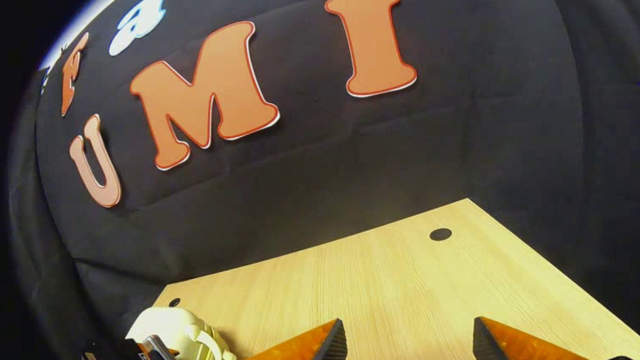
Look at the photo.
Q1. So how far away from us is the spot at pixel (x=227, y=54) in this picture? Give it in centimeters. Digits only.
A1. 52.0

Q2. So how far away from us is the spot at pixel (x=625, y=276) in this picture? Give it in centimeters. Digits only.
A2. 30.2

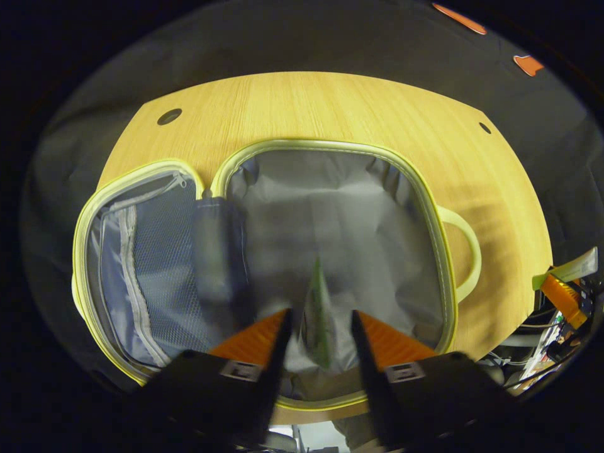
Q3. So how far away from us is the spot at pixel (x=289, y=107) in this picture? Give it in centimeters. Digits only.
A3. 30.0

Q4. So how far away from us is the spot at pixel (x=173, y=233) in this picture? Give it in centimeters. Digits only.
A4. 18.3

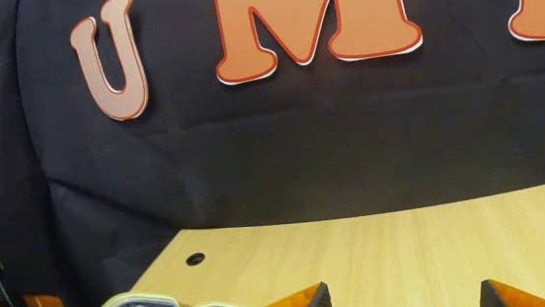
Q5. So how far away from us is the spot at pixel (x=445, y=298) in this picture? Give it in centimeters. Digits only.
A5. 37.6

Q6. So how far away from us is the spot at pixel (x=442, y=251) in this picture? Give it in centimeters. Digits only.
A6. 47.3

